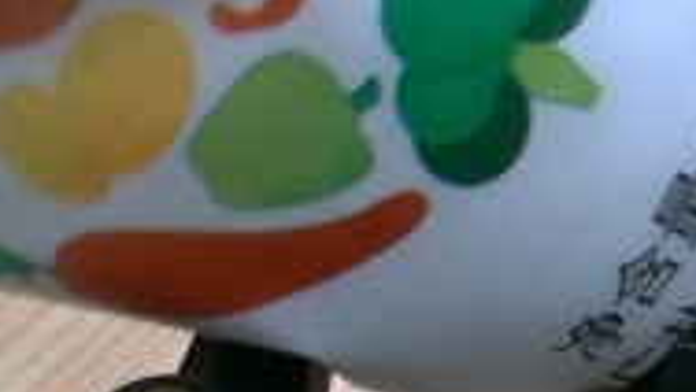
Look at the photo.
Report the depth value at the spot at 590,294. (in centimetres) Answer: 6 centimetres
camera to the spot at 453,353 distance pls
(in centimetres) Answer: 6 centimetres
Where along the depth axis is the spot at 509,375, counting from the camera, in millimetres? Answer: 64 millimetres
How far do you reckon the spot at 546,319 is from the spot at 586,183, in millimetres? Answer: 12 millimetres
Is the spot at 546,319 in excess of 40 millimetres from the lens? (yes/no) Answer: yes
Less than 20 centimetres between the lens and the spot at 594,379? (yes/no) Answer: yes
